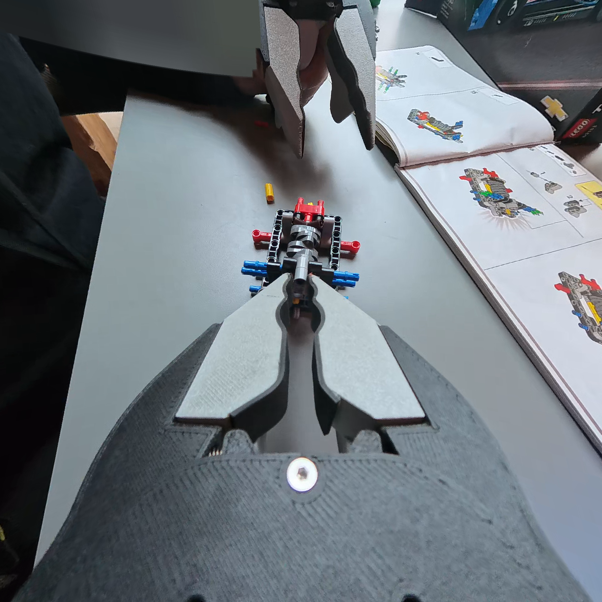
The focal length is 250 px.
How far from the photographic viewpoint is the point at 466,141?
272 millimetres

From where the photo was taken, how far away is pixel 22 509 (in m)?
0.214

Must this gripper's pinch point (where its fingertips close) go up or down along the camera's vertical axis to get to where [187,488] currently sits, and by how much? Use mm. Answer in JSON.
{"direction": "down", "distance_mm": 49}

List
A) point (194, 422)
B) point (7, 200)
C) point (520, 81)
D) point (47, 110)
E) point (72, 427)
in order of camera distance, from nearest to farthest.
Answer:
point (194, 422)
point (72, 427)
point (7, 200)
point (47, 110)
point (520, 81)

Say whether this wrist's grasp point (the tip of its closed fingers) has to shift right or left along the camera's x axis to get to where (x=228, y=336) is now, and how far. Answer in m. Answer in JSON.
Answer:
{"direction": "left", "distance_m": 0.025}

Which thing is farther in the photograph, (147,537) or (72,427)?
(72,427)

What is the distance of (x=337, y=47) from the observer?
0.663 ft

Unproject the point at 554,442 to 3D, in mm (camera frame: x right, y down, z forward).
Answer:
(150, 84, 150)

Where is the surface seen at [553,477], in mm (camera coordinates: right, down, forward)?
(142, 99, 142)

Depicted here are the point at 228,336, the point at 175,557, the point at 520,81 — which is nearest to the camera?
the point at 175,557

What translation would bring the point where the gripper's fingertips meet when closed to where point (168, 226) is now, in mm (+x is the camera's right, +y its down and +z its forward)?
(-112, -50, 63)

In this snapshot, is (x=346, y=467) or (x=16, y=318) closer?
(x=346, y=467)

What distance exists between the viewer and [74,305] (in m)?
0.217

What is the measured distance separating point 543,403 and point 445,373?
6.1 centimetres

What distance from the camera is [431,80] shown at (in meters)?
0.345

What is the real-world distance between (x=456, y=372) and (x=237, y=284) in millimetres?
165

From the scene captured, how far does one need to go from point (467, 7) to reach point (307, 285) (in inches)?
22.46

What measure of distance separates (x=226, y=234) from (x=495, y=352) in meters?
0.221

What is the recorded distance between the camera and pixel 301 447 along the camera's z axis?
5.70 inches

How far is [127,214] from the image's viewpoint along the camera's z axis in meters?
0.220

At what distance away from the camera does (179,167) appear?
0.249 meters

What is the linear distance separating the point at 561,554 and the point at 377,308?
0.154 m

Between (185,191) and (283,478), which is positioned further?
(185,191)

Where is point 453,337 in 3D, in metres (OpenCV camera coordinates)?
(0.108, 0.026, 0.178)

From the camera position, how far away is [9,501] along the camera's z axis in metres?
0.213

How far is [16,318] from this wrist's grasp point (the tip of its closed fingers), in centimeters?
20.7

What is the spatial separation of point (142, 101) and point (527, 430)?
1.559ft
